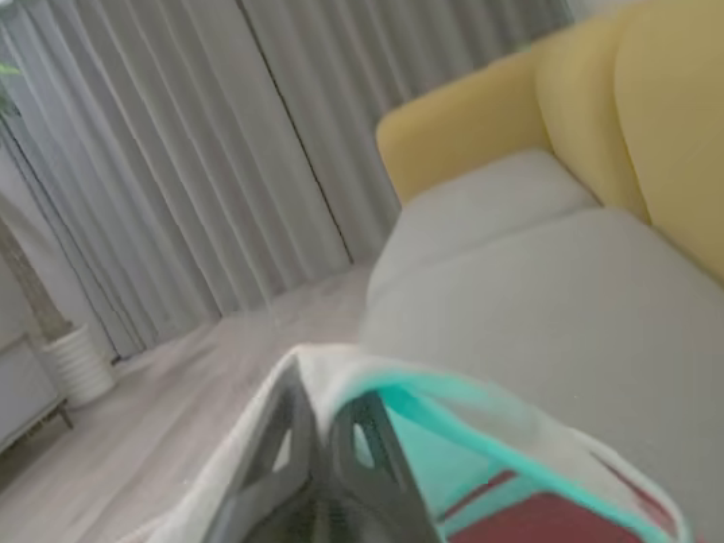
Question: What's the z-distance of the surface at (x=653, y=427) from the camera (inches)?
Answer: That's 22.9 inches.

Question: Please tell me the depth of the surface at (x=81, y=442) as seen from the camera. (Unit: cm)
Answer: Looks like 272.5 centimeters.

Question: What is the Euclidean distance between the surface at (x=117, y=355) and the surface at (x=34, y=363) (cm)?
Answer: ~107.8 centimeters

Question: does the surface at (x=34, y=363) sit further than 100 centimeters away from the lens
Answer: Yes

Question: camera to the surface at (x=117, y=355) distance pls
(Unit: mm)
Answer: About 4009 millimeters from the camera.

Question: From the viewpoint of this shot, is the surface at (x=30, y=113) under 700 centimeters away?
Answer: Yes

